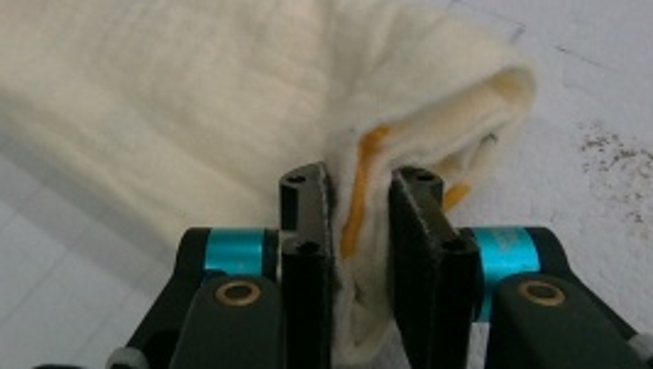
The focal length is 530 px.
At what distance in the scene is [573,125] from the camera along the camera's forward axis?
126 mm

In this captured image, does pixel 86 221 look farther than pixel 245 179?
Yes

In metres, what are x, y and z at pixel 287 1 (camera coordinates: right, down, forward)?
(-0.008, -0.039, 0.112)

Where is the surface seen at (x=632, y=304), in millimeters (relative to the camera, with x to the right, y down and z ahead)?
(59, 23, 106)

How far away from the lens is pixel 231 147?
0.106 m

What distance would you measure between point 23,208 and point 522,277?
0.116 metres

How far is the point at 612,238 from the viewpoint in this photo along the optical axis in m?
0.112

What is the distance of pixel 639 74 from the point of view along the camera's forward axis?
0.432ft

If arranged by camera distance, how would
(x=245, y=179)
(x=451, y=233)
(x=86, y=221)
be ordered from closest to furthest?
(x=451, y=233)
(x=245, y=179)
(x=86, y=221)

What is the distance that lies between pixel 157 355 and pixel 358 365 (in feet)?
0.120

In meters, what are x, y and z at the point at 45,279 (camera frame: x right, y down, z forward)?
(-0.064, 0.022, 0.118)

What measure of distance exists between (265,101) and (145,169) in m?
0.028

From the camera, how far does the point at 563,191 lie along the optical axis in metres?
0.118

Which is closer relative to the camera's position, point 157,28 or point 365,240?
point 365,240

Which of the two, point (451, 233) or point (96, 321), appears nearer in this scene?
point (451, 233)

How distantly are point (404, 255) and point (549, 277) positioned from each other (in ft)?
0.072

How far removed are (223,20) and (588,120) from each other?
87 mm

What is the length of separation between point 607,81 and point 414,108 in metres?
0.066

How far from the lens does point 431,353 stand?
0.077 metres

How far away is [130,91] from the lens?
4.62 inches

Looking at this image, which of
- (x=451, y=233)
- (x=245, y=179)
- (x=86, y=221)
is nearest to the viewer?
(x=451, y=233)

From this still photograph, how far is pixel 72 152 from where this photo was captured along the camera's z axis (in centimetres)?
11.6

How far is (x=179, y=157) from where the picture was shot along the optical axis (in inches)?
4.27
